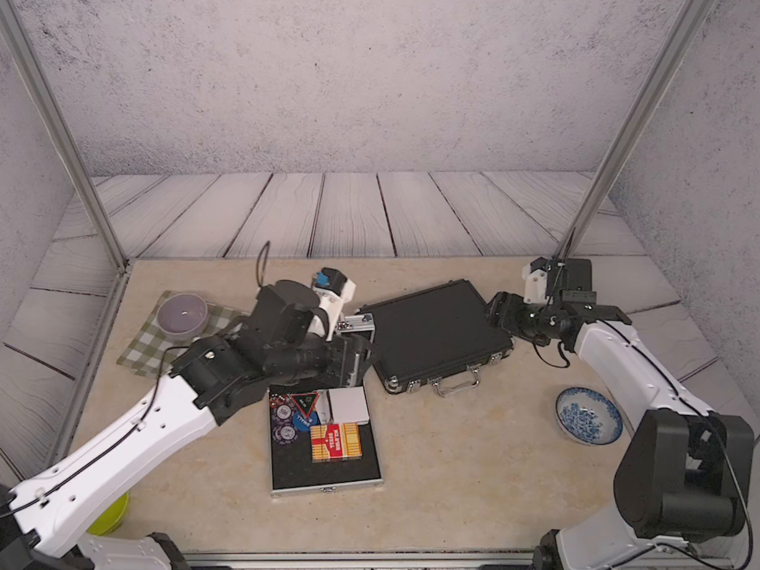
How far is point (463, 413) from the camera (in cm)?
95.2
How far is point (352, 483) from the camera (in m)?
0.83
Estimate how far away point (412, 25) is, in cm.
84.3
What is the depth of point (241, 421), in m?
0.94
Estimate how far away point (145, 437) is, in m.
0.44
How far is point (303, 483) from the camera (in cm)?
83.6
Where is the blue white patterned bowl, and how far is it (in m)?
(579, 415), 0.934 m
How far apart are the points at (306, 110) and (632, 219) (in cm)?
73.2
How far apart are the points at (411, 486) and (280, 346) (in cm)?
49.8
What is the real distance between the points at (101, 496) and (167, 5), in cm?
79.6
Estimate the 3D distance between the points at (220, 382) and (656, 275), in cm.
91.0
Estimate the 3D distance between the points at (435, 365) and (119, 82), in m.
0.84
